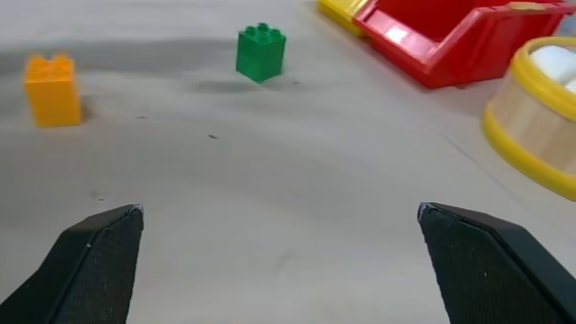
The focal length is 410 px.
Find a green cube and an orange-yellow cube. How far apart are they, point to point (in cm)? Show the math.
Green cube: pixel (260, 49), depth ≈ 34.4 cm
Orange-yellow cube: pixel (50, 85), depth ≈ 26.5 cm
Offset in the image plane ≈ 14.9 cm
Depth offset = 34.4 - 26.5 = 7.9 cm
Straight-line distance = sqrt(offset in the image plane^2 + depth offset^2) = sqrt(14.9^2 + 7.9^2) = 16.9 cm
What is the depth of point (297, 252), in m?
0.224
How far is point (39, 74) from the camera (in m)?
0.267
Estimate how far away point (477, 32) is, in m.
0.364
